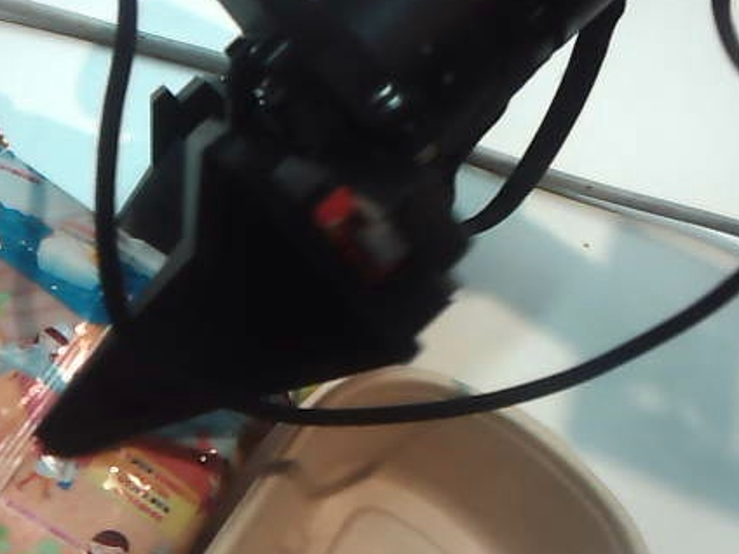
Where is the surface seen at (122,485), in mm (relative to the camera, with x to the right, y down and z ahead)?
(-57, 48, 179)

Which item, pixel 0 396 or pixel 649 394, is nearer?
pixel 0 396

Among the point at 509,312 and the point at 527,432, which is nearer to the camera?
the point at 527,432

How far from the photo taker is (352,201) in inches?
5.46

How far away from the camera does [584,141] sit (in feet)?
1.18

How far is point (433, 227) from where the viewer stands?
144 millimetres

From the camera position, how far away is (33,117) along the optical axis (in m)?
0.28

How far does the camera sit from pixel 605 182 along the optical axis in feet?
1.16

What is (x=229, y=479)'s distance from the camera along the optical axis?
194mm

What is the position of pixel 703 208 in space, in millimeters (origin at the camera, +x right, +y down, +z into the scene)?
(147, -30, 364)

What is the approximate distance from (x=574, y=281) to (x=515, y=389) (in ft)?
0.23

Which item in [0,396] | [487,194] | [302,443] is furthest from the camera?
[487,194]

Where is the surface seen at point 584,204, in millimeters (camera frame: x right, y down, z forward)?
(91, -31, 345)

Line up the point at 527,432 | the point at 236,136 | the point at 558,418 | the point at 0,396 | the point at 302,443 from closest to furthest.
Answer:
1. the point at 236,136
2. the point at 0,396
3. the point at 302,443
4. the point at 527,432
5. the point at 558,418

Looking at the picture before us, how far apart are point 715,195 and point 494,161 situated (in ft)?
0.36

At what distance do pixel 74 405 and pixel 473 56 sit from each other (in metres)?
0.11

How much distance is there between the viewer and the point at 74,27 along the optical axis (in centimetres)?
30.2

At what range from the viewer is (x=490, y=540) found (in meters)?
0.26

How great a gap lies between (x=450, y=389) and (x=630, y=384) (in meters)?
0.11

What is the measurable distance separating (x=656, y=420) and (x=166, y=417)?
8.06 inches

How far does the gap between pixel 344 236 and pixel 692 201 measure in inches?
10.59

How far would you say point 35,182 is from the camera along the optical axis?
8.01 inches

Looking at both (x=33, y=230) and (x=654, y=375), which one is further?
(x=654, y=375)
